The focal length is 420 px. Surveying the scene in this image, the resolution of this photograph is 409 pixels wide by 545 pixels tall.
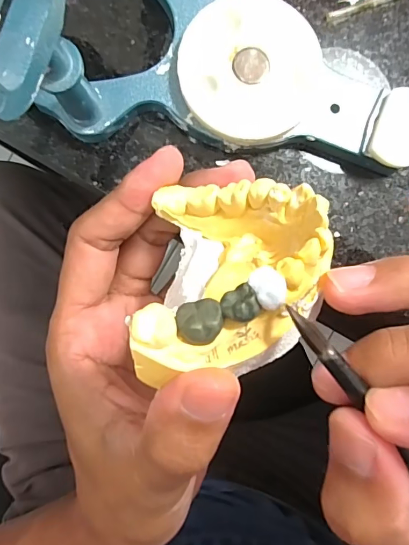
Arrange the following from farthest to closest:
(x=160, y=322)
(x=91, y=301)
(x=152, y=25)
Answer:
(x=152, y=25) → (x=91, y=301) → (x=160, y=322)

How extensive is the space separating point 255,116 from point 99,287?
9.0 centimetres

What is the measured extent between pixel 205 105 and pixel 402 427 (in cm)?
12.9

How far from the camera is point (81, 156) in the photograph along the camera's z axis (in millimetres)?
177

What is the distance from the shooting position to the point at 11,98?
0.104 metres

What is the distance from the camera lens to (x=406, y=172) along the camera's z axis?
18.1 centimetres

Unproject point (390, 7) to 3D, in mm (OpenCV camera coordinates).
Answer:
(81, -115, 178)

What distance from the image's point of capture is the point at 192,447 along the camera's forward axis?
0.360 ft

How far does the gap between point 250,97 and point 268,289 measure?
0.312 ft

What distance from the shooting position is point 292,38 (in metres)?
0.160

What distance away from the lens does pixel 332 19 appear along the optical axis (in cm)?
17.8

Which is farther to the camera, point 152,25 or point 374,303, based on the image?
point 152,25

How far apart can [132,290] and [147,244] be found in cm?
2.1

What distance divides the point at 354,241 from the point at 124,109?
0.110 meters

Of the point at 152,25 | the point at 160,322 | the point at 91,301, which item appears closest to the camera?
the point at 160,322

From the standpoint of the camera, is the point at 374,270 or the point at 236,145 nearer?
the point at 374,270

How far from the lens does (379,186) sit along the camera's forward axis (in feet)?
0.596

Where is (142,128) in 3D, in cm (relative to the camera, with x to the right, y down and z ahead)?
(-2.6, -6.1, 17.7)

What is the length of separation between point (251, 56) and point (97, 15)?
6.8 cm

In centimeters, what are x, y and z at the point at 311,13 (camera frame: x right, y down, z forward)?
(4.6, -11.1, 17.7)

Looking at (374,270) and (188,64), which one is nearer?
(374,270)

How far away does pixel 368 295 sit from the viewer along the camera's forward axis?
10.9 cm

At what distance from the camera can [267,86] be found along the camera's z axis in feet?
0.533
